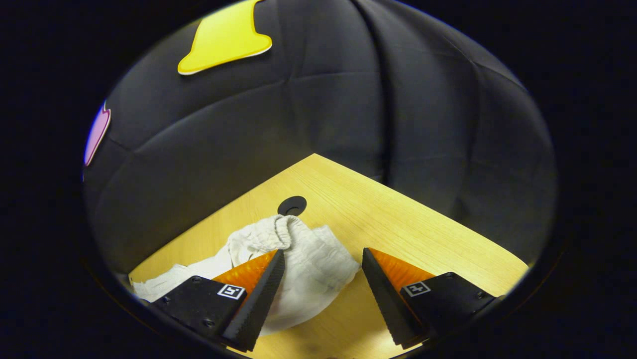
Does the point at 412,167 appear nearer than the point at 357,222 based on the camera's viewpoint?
No

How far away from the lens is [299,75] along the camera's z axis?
0.814 feet

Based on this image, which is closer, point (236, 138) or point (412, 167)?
point (236, 138)

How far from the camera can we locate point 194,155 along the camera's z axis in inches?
8.44

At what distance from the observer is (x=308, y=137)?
36.4 cm

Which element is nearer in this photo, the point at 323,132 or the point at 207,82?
the point at 207,82

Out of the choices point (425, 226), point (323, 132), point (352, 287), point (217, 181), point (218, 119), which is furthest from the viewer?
point (323, 132)

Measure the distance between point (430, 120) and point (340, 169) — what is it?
0.864ft

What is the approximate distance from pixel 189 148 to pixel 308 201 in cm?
24.0

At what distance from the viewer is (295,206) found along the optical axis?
26.9 centimetres

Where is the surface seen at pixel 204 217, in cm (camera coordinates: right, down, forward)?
(-27.3, 9.1, 30.0)

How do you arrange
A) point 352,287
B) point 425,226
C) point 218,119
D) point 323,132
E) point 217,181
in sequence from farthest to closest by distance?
point 323,132
point 217,181
point 218,119
point 425,226
point 352,287

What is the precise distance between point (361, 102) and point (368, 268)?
0.39 metres

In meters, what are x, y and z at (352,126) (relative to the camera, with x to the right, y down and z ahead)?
(0.085, -0.165, 0.381)

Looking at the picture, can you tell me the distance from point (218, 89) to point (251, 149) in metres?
0.15

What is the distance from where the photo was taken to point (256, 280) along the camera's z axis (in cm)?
8.4

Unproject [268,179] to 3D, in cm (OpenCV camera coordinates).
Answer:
(-12.1, -1.1, 36.8)

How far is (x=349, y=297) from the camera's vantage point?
0.12 metres

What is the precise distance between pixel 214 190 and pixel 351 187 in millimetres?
276

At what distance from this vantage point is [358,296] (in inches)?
4.70

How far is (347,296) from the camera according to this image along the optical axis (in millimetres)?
122

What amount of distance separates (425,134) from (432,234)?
290 millimetres

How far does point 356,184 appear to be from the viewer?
0.28m
